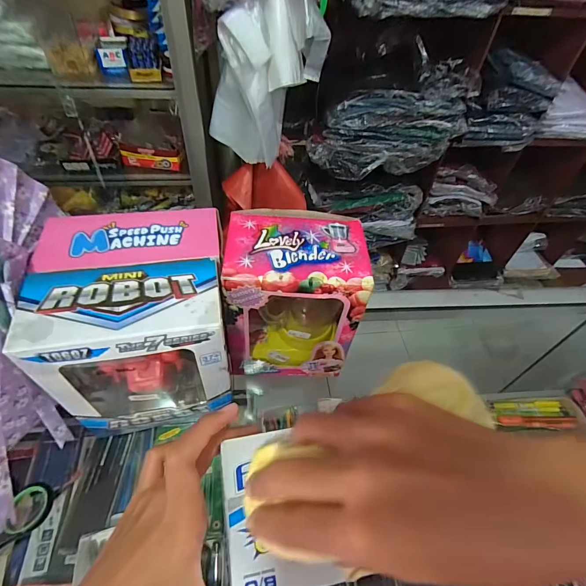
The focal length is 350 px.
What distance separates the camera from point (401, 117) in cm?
90.5

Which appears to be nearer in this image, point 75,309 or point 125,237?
point 75,309

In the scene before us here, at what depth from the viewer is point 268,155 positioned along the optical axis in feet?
2.765

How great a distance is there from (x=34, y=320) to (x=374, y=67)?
3.490 ft

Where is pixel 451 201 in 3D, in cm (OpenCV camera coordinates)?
(55.5, -32.1, 122.3)

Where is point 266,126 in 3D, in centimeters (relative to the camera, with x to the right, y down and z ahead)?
(-6.1, -38.1, 79.9)

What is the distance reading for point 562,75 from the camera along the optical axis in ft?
2.982

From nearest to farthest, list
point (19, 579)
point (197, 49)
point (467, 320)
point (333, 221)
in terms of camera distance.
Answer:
point (333, 221) → point (19, 579) → point (197, 49) → point (467, 320)

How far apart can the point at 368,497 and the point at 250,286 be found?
154 mm

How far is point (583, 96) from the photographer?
0.937 m

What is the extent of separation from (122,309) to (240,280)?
77 millimetres

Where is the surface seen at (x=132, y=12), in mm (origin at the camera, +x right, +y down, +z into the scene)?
(-389, -682, 848)

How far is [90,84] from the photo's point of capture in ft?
2.459

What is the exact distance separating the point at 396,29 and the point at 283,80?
418 millimetres

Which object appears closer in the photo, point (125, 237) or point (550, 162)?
point (125, 237)

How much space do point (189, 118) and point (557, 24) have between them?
36.08 inches

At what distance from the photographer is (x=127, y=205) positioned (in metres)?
1.143

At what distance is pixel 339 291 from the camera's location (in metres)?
0.252

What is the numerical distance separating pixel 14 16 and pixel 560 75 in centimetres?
127.9

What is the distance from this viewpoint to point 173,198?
1139mm

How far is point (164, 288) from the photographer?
22.9 centimetres

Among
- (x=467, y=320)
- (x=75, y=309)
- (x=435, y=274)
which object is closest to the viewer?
(x=75, y=309)

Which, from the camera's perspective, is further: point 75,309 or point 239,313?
point 239,313
